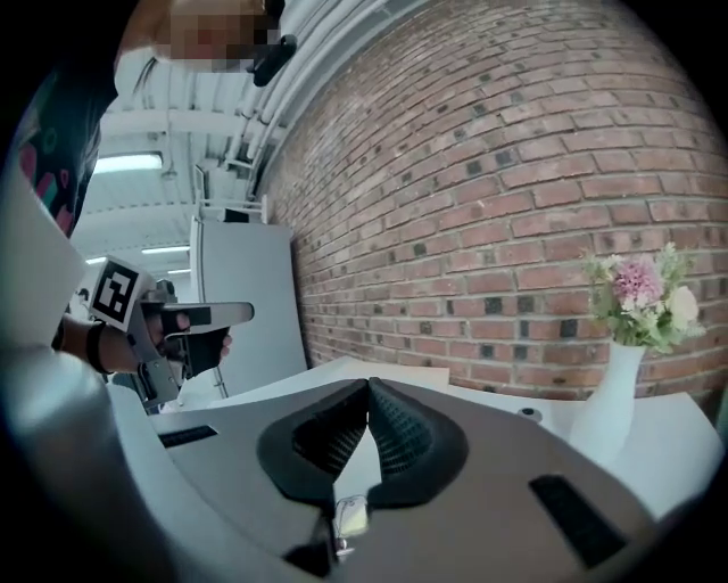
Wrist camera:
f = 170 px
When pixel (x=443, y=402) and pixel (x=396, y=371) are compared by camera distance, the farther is pixel (x=396, y=371).
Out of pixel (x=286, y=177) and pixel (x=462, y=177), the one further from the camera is pixel (x=286, y=177).
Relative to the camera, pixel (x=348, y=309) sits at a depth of 782 mm.
